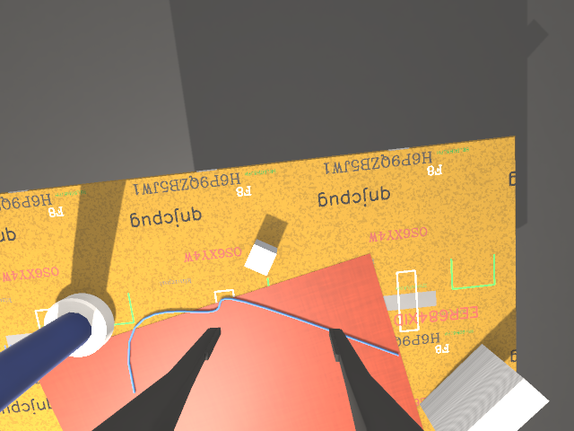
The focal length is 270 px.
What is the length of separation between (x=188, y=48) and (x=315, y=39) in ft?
1.74

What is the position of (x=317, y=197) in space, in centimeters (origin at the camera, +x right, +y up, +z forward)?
(4.3, 2.6, 38.4)

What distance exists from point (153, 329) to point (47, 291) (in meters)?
0.17

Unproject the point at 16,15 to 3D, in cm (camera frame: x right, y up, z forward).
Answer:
(-111.8, 82.5, 111.5)

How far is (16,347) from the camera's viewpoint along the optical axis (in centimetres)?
30.1

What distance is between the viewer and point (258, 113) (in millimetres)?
1164

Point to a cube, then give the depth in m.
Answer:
(261, 257), 0.361 m

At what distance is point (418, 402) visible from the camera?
16.70 inches

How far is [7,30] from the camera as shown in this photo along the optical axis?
1.12 m

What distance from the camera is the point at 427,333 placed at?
0.41 meters

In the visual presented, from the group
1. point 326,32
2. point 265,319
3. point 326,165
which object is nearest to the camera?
point 326,165

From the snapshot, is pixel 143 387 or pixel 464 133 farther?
pixel 464 133

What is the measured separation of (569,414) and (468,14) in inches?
76.68

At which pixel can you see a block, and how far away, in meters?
[482, 397], 0.361 meters

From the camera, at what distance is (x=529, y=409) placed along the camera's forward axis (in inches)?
13.58

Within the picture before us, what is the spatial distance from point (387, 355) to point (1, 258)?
23.33 inches

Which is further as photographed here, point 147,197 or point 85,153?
point 85,153

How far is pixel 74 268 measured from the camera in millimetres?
397

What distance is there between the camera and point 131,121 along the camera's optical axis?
1.17 m
